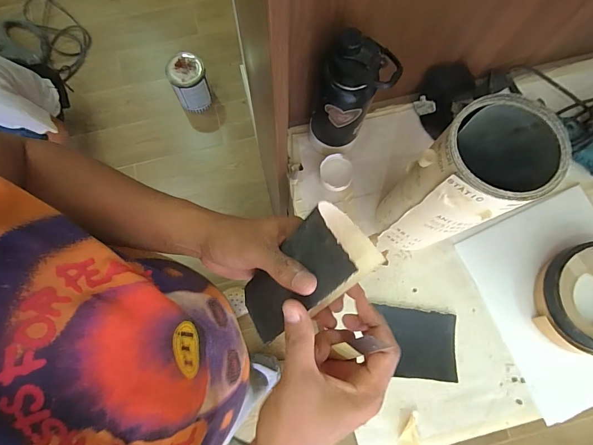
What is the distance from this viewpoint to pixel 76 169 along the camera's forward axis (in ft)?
1.171

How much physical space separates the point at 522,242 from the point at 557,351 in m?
0.194

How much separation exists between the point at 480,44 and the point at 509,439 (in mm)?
1484

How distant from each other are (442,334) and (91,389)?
0.552m

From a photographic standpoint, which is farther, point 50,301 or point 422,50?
point 422,50

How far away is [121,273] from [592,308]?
75.2 cm

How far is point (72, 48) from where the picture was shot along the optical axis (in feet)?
6.017

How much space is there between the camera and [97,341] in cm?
26.1

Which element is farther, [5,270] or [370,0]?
[370,0]

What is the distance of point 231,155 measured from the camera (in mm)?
1628

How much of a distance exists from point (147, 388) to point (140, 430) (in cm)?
3.0

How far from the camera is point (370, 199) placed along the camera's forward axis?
2.217 feet

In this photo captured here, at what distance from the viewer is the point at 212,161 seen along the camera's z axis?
5.372 feet

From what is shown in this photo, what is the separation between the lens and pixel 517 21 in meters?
0.578

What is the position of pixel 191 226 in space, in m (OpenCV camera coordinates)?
(-0.102, 0.004, 0.339)

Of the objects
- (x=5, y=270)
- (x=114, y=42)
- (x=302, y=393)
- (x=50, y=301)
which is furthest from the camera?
(x=114, y=42)

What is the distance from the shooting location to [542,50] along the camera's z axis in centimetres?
70.5

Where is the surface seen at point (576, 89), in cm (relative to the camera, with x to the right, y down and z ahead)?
(56.3, -26.9, 73.6)

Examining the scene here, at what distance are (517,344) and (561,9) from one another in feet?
1.876

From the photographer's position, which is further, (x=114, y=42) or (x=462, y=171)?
(x=114, y=42)

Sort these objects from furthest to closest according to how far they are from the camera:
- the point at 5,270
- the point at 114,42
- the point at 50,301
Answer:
the point at 114,42
the point at 50,301
the point at 5,270

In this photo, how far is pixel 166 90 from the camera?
1671mm

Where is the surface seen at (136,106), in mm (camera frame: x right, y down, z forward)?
(-787, -570, 1706)
